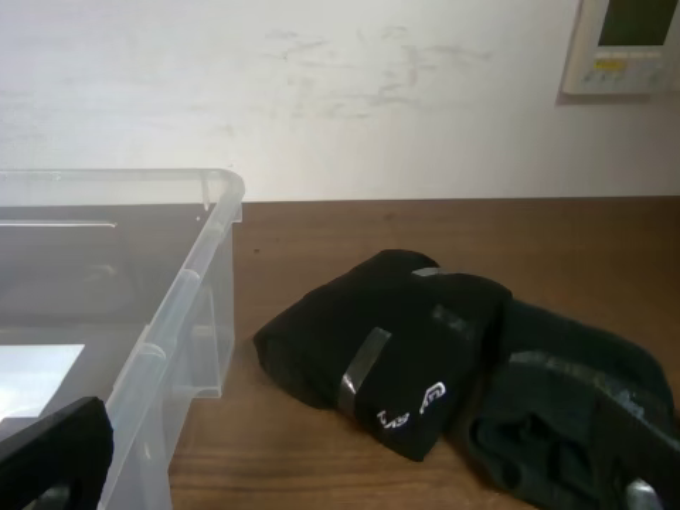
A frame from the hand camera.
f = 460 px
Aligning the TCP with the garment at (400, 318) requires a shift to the right.
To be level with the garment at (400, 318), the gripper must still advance 201 millimeters.
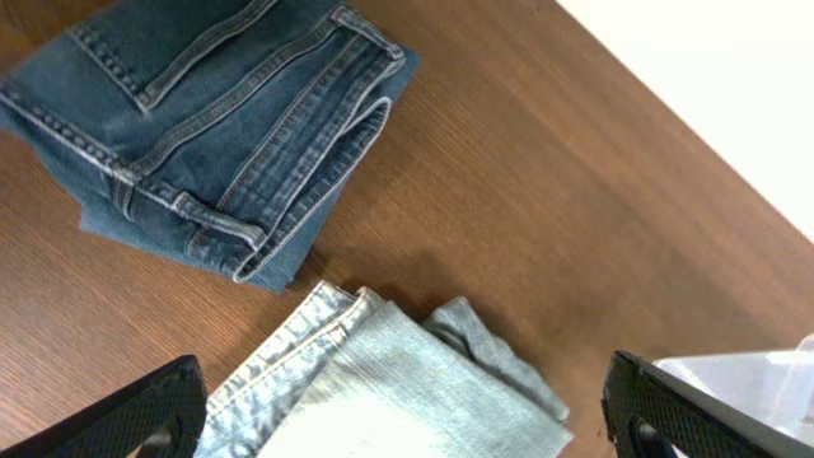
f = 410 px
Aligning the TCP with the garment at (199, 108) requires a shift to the left.
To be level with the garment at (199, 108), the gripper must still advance 216 millimeters.
